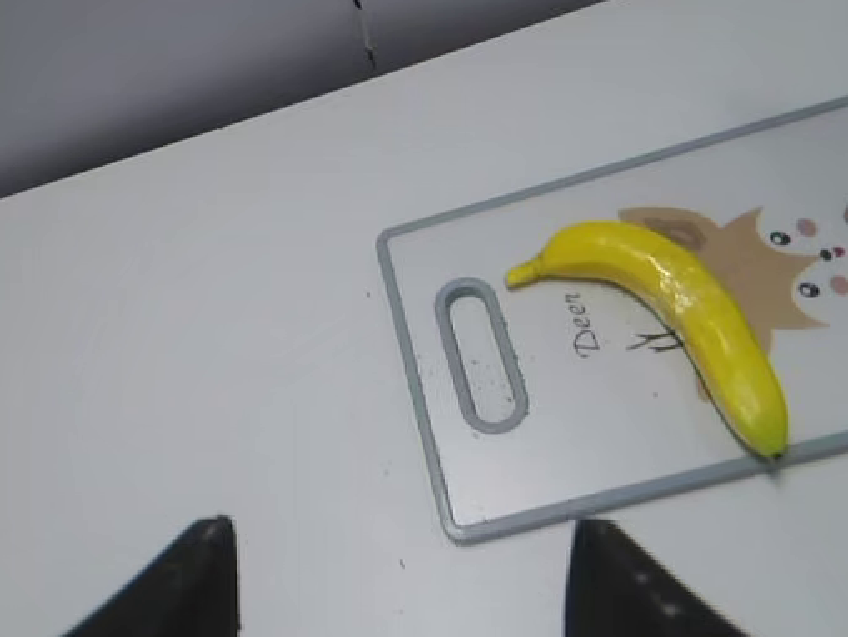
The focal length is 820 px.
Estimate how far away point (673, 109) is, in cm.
56.0
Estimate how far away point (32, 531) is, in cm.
51.2
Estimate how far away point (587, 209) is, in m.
0.53
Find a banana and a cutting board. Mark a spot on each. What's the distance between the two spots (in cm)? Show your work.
Banana: at (632, 257), depth ~ 47.3 cm
Cutting board: at (560, 404), depth ~ 47.4 cm
Gap in the image plane ~ 9.4 cm
Depth gap = 47.4 - 47.3 = 0.1 cm
Total distance = sqrt(gap in the image plane**2 + depth gap**2) = sqrt(9.4**2 + 0.1**2) = 9.4 cm
